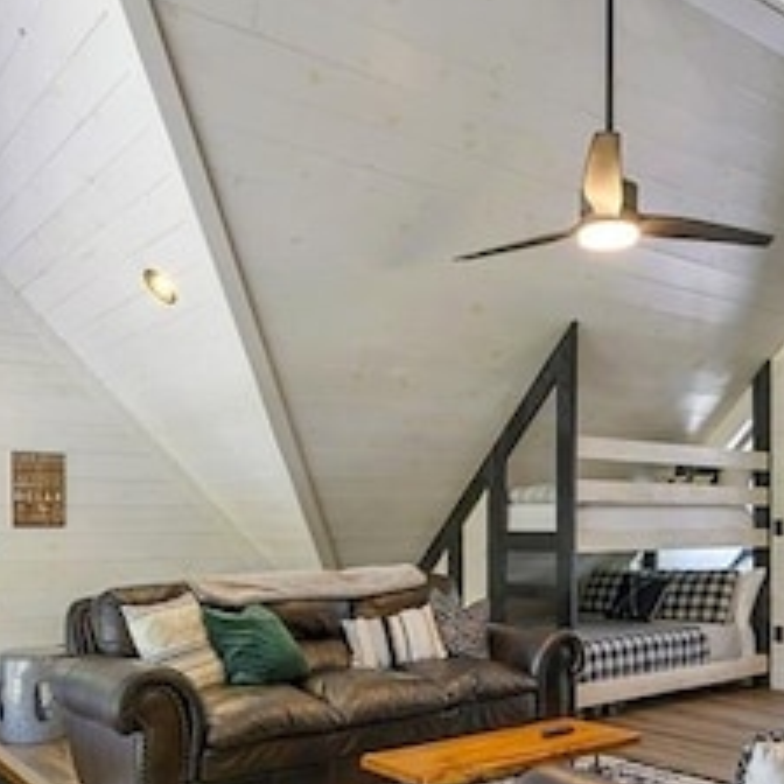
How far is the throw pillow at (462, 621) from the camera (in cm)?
448.0
